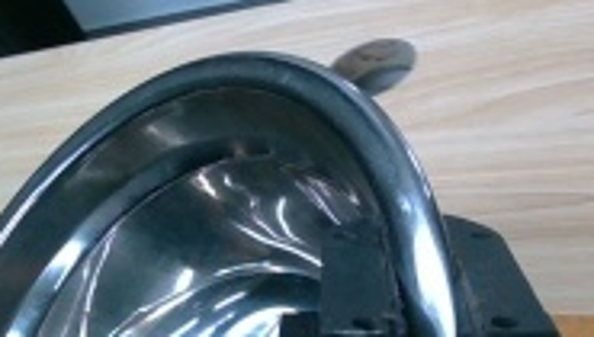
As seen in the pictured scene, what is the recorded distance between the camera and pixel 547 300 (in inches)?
8.63

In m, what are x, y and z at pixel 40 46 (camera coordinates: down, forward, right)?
(-0.278, 1.689, -0.590)

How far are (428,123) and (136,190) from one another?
0.176 m

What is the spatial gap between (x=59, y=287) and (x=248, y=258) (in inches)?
1.73

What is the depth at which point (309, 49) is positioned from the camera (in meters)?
0.397

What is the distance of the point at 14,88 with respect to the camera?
523 millimetres

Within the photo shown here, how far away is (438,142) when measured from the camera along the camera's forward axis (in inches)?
11.68

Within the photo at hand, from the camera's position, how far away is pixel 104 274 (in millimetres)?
162

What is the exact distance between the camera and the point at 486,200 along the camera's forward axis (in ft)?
0.858

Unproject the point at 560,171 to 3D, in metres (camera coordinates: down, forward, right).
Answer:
(0.001, 0.257, 0.099)

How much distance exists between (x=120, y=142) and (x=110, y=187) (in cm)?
1.2

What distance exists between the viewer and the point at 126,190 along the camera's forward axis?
162 millimetres

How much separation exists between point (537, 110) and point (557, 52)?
39mm

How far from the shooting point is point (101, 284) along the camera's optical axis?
0.530ft

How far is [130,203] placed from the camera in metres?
0.163

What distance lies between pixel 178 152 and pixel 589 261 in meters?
0.144

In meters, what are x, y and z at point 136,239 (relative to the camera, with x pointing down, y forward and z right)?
(0.017, 0.163, -0.037)
